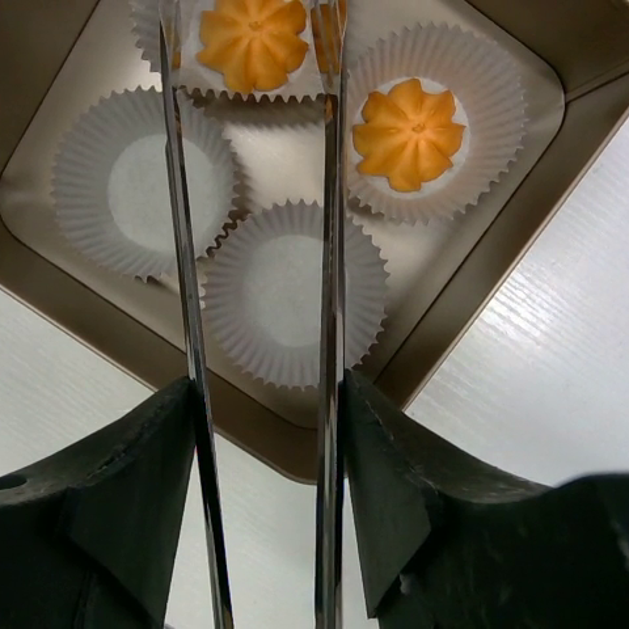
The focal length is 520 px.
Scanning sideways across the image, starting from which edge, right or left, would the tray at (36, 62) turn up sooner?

left

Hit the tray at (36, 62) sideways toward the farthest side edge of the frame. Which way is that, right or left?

right

